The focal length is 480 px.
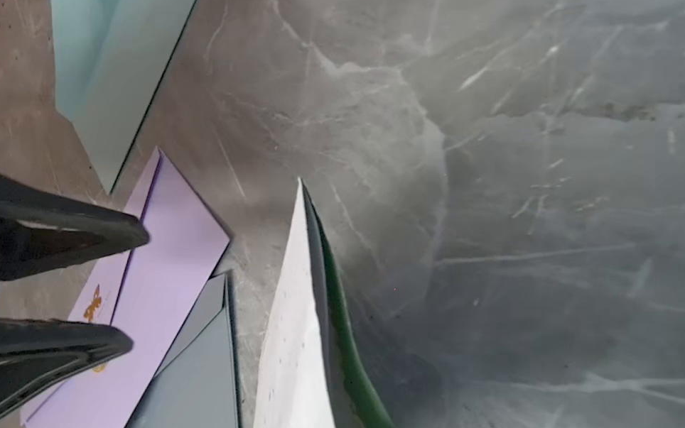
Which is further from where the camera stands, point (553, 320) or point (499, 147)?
point (499, 147)

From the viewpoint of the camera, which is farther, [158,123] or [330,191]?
[158,123]

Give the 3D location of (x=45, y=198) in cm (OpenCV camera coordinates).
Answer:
(-10.3, -0.4, 16.8)

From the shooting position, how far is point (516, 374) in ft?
0.496

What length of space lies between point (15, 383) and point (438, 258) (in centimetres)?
15.7

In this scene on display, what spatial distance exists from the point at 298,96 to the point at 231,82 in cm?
6.2

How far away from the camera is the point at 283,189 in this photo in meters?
0.239

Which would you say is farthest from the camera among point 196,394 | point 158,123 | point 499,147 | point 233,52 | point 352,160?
point 158,123

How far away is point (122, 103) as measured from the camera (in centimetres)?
37.3

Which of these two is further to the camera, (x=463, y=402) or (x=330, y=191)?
(x=330, y=191)

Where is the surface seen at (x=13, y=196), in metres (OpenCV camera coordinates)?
(-0.112, -0.005, 0.164)

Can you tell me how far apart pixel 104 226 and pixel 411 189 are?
0.379 feet

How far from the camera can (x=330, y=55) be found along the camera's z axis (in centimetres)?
23.4

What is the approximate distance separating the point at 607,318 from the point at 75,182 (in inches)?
16.24

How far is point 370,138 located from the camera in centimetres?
20.8

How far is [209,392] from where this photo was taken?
0.801 ft

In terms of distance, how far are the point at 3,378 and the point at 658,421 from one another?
0.690ft

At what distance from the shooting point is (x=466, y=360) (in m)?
0.163

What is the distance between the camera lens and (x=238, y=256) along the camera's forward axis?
9.94 inches

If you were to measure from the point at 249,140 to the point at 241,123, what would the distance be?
15 mm

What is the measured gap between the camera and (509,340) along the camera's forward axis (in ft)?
0.508

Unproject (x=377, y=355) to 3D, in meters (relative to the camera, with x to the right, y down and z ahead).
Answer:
(0.014, 0.053, 0.186)

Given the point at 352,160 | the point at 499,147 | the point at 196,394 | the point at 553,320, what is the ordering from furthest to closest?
the point at 196,394
the point at 352,160
the point at 499,147
the point at 553,320
